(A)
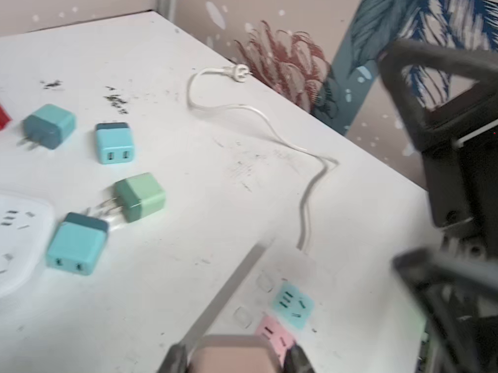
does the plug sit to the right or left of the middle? Left
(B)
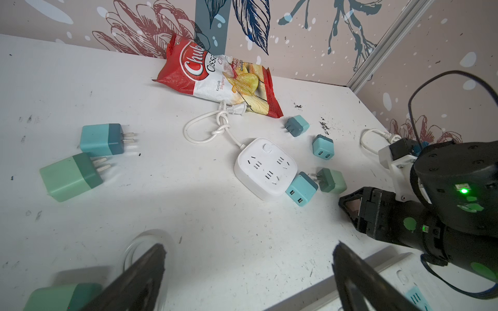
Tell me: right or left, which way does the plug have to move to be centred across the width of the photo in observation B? Right
